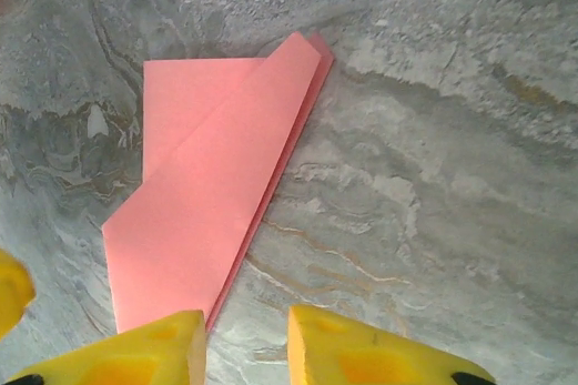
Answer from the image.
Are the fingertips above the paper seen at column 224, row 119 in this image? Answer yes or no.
no
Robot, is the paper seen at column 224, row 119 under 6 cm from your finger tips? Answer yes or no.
no
